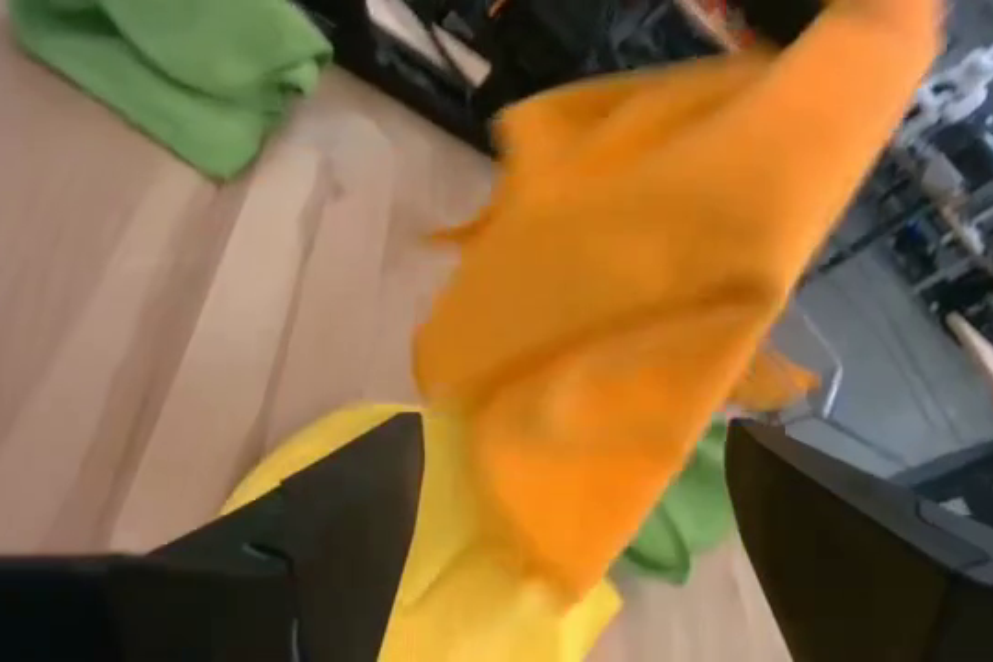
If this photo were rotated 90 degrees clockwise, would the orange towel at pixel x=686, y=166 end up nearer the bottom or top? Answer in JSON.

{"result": "bottom"}

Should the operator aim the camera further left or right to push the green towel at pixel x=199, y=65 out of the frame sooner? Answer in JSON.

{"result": "right"}

